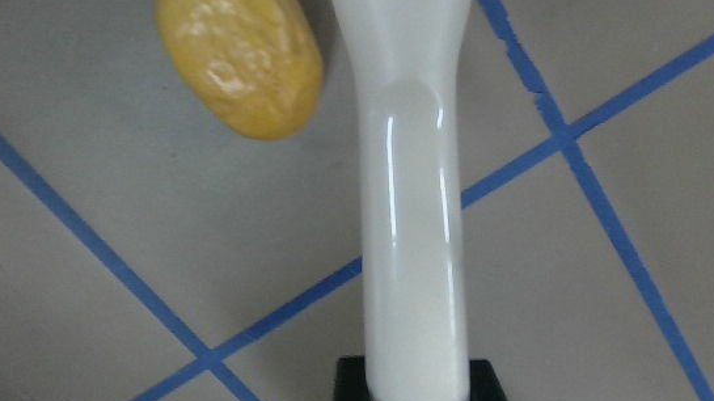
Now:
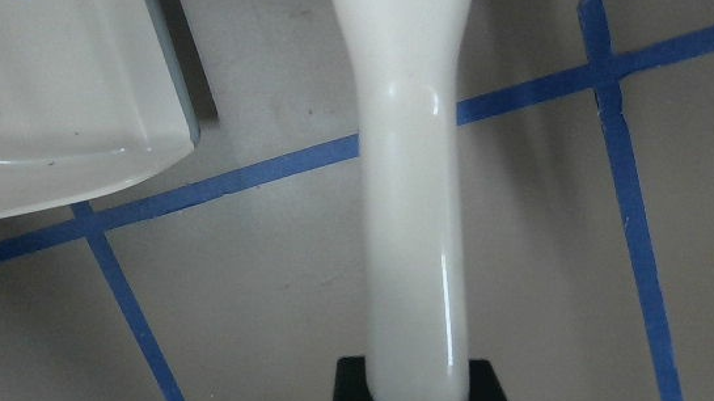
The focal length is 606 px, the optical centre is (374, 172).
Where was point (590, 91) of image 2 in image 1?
[558, 153]
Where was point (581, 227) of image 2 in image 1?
[578, 246]
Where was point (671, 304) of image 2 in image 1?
[656, 276]
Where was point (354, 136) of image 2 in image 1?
hidden
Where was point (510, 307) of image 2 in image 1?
[543, 315]
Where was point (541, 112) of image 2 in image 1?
[528, 178]
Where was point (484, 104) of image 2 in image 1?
[485, 185]
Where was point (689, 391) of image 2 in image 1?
[686, 330]
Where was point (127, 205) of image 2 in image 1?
[237, 336]
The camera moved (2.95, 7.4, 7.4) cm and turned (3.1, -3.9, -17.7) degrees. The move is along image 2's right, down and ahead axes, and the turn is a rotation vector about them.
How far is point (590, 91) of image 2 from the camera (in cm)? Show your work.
Same point in image 1: (558, 153)
Lens distortion: small
With the camera's turn undone = (558, 153) rotated by (-3.1, 3.9, 17.7) degrees = (596, 250)
Parallax in y = 250 - 91 = 159 px
Pixels from centre = 250 - 172 = 78 px
Depth = (focal length * move down - pixels from centre * move ahead) / parallax = (606 * 7.4 - 78 * 7.4) / 159 = (4484.4 - 577.2) / 159 = 3907.2 / 159 = 24.6 cm
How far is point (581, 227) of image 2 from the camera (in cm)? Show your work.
Same point in image 1: (578, 246)
Lens distortion: small
With the camera's turn undone = (578, 246) rotated by (-3.1, 3.9, 17.7) degrees = (588, 349)
Parallax in y = 349 - 227 = 122 px
Pixels from centre = 349 - 172 = 177 px
Depth = (focal length * move down - pixels from centre * move ahead) / parallax = (606 * 7.4 - 177 * 7.4) / 122 = (4484.4 - 1309.8) / 122 = 3174.6 / 122 = 26.0 cm
